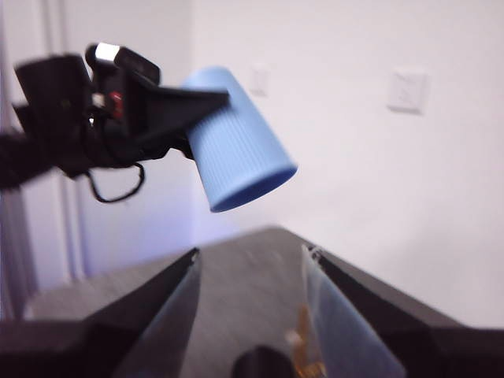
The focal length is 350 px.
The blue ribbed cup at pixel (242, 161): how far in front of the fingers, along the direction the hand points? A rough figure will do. Estimated 5 in.
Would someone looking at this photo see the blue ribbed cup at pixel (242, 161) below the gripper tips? No.
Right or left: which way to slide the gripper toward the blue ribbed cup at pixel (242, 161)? left
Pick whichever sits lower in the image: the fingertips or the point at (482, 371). The point at (482, 371) is lower in the image.
